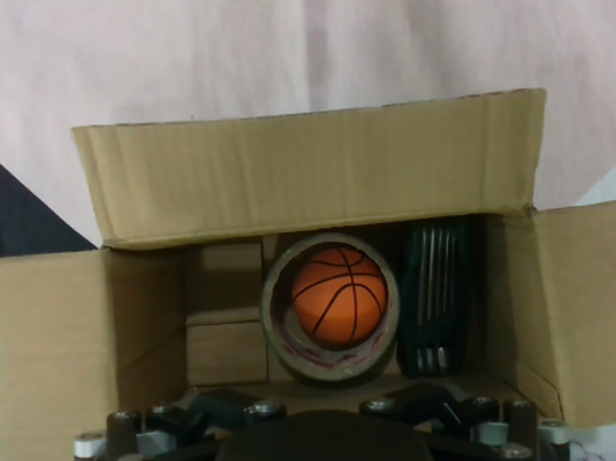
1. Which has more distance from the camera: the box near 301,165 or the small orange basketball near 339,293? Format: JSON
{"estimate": "small orange basketball"}
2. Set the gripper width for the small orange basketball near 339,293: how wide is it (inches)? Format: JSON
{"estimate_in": 2.3}
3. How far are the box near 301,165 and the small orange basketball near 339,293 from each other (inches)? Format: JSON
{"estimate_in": 4.7}
